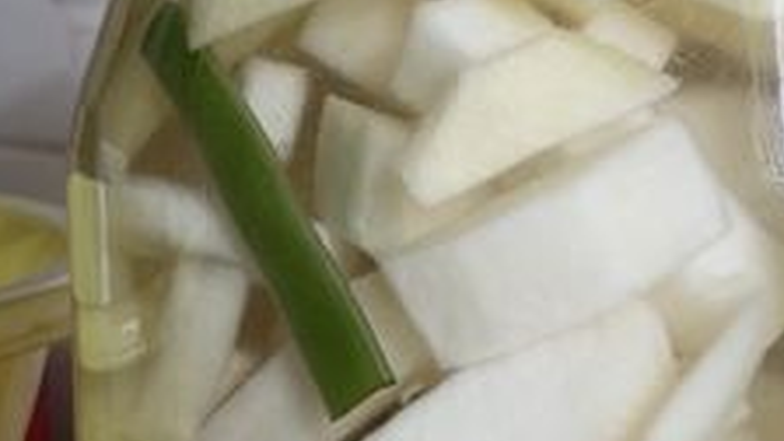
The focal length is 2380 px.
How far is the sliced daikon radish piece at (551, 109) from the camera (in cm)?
38.9
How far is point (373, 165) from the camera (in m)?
0.395
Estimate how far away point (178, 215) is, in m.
0.427
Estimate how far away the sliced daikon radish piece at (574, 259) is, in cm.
38.5
